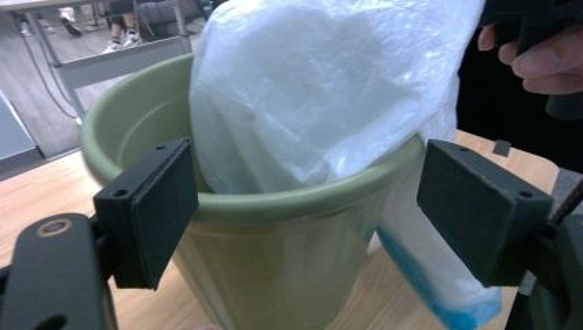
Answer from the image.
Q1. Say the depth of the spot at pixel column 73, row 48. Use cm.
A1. ~291.3 cm

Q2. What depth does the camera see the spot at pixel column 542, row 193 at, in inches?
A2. ~2.8 in

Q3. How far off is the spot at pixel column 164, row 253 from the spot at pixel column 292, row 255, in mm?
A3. ~89 mm

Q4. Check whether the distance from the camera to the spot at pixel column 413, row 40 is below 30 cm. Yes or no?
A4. yes

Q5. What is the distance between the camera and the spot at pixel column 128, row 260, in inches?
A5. ~2.7 in

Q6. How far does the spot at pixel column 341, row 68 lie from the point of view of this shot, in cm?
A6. ~16.3 cm

